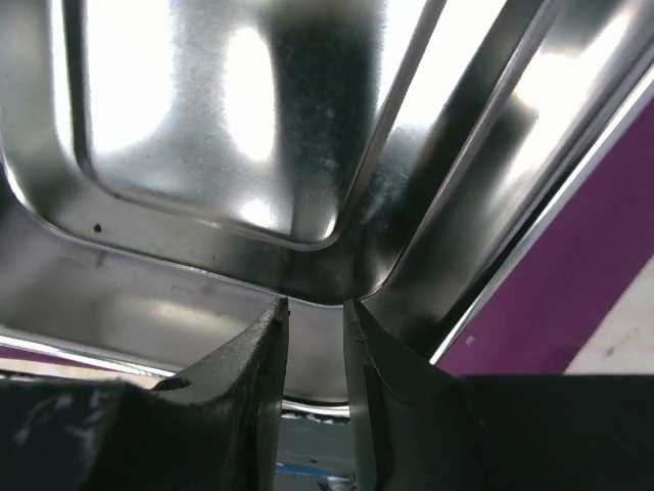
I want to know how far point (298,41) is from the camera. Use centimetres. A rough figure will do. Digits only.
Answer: 11
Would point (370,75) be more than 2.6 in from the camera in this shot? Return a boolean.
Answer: true
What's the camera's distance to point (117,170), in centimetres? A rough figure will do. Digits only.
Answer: 14
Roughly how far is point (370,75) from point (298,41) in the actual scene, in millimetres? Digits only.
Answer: 22
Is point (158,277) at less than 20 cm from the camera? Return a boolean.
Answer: true
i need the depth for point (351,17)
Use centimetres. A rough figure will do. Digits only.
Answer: 11
